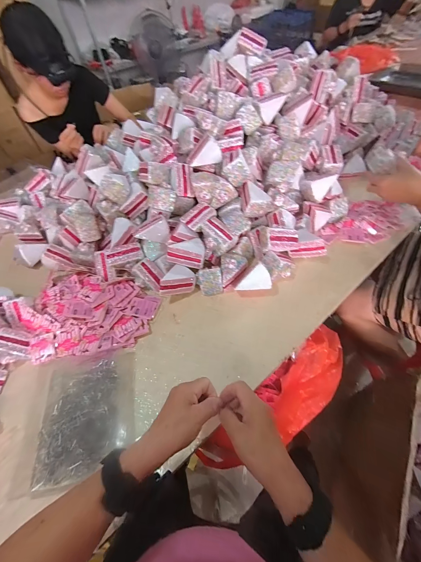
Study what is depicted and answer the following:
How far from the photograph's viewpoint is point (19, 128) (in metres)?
1.806

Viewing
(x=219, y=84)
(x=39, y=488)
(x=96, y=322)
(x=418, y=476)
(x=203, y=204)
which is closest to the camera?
(x=39, y=488)

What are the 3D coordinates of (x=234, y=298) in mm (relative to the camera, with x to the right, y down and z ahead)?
(59, 44, 585)

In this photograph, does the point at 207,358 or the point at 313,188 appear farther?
the point at 313,188

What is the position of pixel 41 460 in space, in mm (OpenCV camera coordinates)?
(-305, 323, 428)

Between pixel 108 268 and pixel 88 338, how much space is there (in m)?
0.187

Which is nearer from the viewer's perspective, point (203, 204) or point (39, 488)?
point (39, 488)

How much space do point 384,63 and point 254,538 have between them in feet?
7.231

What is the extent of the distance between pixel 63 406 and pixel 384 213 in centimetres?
98.2

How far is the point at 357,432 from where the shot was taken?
0.878 metres

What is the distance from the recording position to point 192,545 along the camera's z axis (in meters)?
0.325

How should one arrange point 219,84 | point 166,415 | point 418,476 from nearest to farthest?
point 166,415, point 219,84, point 418,476

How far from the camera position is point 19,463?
41.2cm

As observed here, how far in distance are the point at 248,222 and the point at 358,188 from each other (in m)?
0.487

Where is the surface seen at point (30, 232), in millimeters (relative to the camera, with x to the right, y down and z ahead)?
(-558, -149, 735)

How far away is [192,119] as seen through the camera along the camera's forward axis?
708 mm

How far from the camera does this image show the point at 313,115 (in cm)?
75.5

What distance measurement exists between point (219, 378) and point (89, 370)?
0.276m

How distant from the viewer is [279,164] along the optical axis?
23.96 inches

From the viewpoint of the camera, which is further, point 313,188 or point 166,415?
point 313,188

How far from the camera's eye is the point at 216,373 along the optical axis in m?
0.492

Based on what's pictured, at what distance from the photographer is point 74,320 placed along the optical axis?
555mm

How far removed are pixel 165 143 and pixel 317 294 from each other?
0.568 metres
